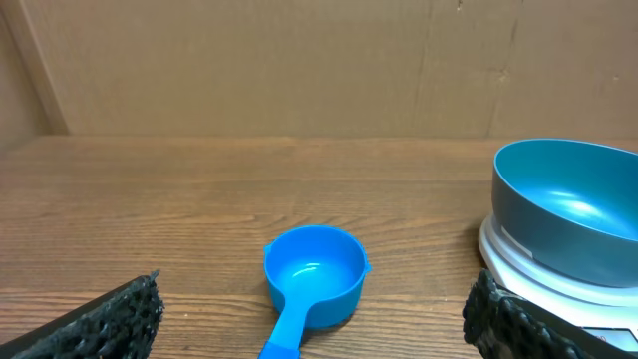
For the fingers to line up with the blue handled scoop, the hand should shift 8 millimeters to the left.
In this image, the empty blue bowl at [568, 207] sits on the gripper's right.
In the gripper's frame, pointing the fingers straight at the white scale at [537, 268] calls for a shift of 185 millimeters to the right and 115 millimeters down.
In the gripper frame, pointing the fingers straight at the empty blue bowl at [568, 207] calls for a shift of 266 millimeters to the right and 105 millimeters down.
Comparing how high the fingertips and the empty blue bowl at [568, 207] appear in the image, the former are lower.
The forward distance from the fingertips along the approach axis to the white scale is 141 millimeters.
